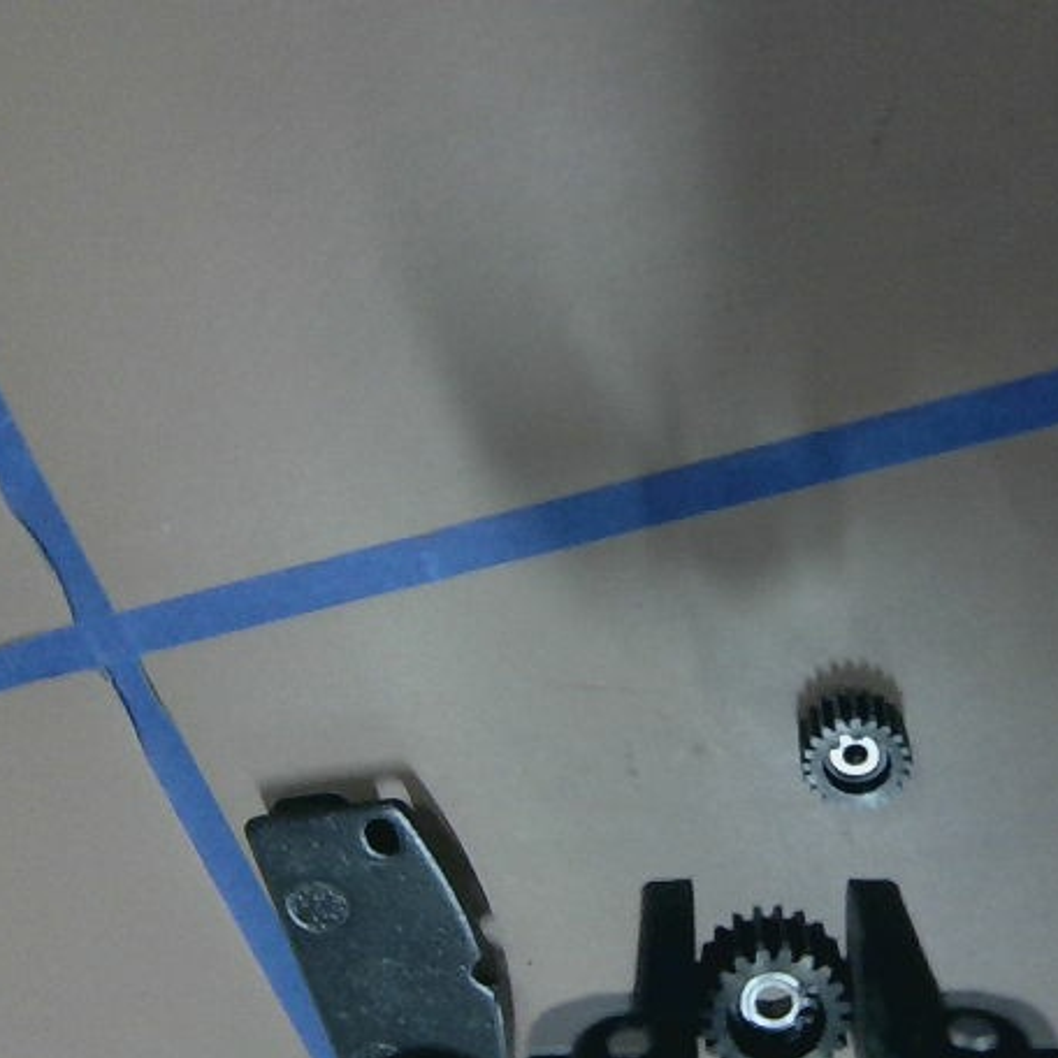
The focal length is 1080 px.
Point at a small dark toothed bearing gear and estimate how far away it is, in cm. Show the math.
Location: (852, 736)
Edge pixels: (801, 748), (910, 748)
Apparent size = 910 - 801 = 109 px
Physical size: about 2.1 cm
Distance = focal length * physical size / apparent size = 1080 * 2.1 / 109 = 20.8 cm
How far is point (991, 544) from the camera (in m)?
0.20
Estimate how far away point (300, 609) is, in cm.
20.7
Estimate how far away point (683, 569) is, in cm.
20.1
